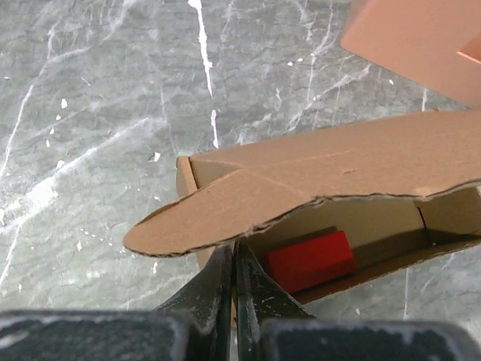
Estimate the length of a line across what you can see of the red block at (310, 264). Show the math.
Actual span ≈ 2.9 cm
Endpoints: (303, 241), (317, 284)
Apparent span = √((317 - 303)² + (284 - 241)²) = 45 px
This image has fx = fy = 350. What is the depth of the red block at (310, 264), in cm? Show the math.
Distance = focal length × actual span / apparent span = 350 × 2.9 / 45 = 22.6 cm
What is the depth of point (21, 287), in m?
0.198
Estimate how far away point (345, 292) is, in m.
0.241
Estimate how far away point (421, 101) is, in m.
0.305
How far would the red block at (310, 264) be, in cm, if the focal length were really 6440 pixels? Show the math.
Distance = focal length × actual span / apparent span = 6440 × 2.9 / 45 = 415.0 cm
